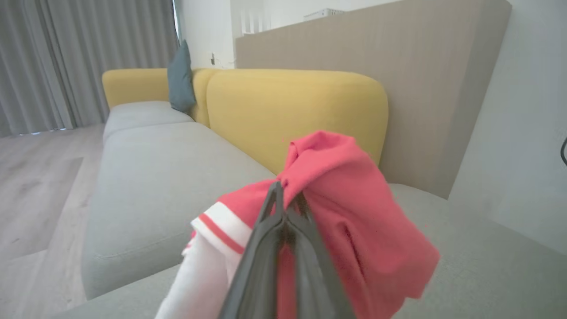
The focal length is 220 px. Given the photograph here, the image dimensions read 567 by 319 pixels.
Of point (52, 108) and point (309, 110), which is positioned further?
point (52, 108)

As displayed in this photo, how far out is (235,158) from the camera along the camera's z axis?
864mm

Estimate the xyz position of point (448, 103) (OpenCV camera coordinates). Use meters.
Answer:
(0.471, -0.187, 0.603)

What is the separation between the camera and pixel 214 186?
0.645m

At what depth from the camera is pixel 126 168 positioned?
751 millimetres

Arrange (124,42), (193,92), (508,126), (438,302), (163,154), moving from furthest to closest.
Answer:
(124,42), (193,92), (163,154), (508,126), (438,302)

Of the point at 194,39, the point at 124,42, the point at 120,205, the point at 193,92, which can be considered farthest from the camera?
the point at 124,42

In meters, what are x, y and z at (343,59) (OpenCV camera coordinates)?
(0.242, -0.441, 0.859)

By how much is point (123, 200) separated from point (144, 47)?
126.29 inches

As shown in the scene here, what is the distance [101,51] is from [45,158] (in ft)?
5.447

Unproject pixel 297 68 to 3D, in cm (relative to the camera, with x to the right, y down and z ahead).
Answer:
(7.4, -51.7, 110.6)

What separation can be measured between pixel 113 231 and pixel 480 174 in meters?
1.122

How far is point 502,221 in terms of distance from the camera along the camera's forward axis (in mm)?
709

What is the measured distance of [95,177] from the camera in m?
1.468

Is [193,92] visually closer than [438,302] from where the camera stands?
No

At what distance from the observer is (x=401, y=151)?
74.7cm

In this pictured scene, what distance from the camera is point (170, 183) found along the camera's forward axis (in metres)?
0.647

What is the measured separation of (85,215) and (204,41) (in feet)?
6.223

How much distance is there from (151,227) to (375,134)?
2.242 feet

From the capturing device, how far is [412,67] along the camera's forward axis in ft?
2.163

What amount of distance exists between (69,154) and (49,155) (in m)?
0.174

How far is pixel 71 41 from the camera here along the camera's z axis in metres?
2.417

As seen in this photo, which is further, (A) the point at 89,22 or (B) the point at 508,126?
(A) the point at 89,22
